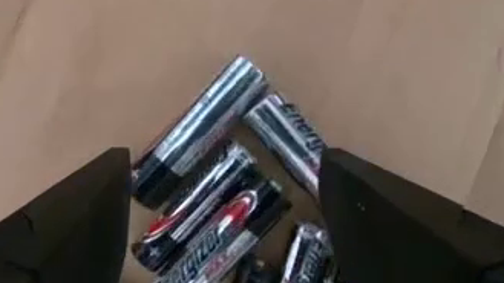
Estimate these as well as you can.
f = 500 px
the batteries near x=218, y=216 fingertip range (centimetres) = 3.6
